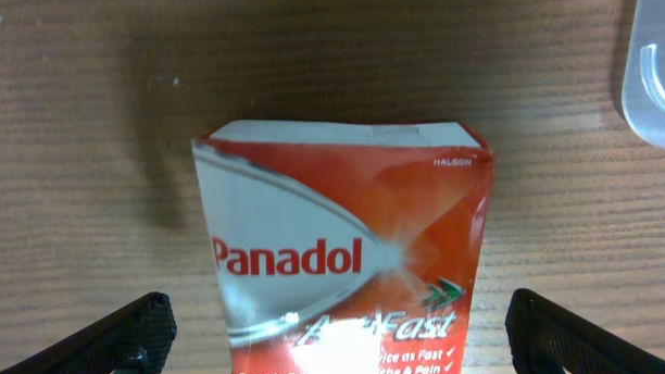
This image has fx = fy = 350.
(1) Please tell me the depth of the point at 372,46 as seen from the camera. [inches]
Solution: 4.0in.
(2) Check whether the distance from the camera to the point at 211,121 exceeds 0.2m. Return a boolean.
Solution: False
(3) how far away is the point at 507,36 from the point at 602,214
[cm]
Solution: 6.9cm.
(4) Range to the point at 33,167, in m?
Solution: 0.111m.
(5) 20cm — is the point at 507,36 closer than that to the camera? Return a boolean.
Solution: True
